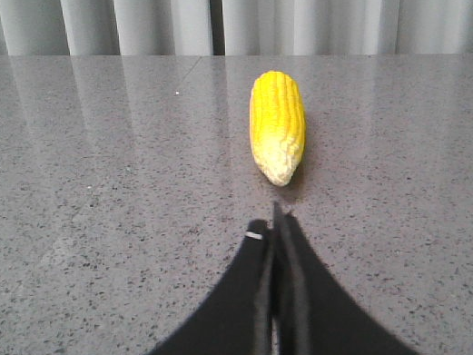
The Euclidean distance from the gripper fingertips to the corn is 10 inches.
